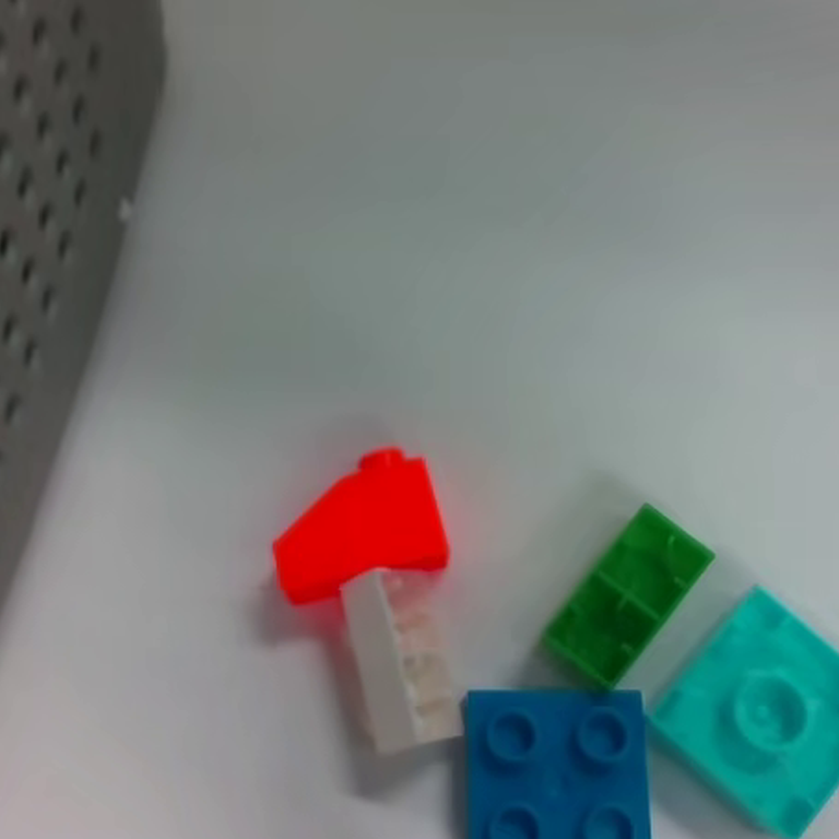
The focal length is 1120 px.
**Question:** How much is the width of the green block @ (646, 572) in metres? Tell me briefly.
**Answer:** For the green block @ (646, 572), the width is 0.015m.

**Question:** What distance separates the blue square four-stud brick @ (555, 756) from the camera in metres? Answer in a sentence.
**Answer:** The range from the camera to the blue square four-stud brick @ (555, 756) is 0.195m.

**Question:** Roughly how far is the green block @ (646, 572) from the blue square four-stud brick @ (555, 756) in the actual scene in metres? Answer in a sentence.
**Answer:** Measured in 3D, the distance from the green block @ (646, 572) to the blue square four-stud brick @ (555, 756) is 0.037m.

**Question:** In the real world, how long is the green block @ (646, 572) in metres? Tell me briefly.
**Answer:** Lengthwise, the green block @ (646, 572) comes in at around 0.032m.

